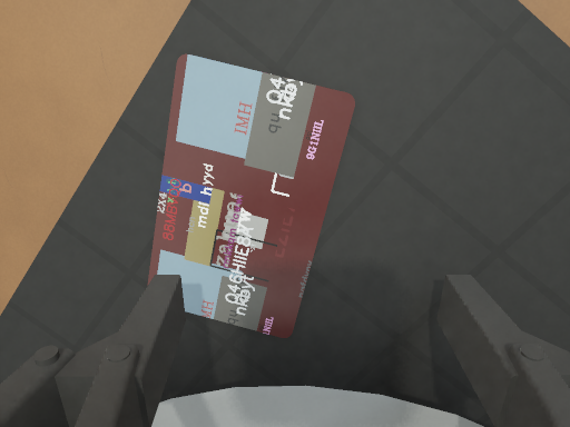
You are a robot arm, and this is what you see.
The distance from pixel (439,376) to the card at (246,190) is 93 mm.
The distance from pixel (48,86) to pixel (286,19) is 80 mm.
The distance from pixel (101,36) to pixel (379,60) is 83 mm.
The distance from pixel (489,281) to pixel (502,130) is 48 mm.
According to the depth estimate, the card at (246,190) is 134 mm from the camera.
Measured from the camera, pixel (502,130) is 119 mm away.
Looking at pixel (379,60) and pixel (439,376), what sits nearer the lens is pixel (379,60).
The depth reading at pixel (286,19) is 117 mm.
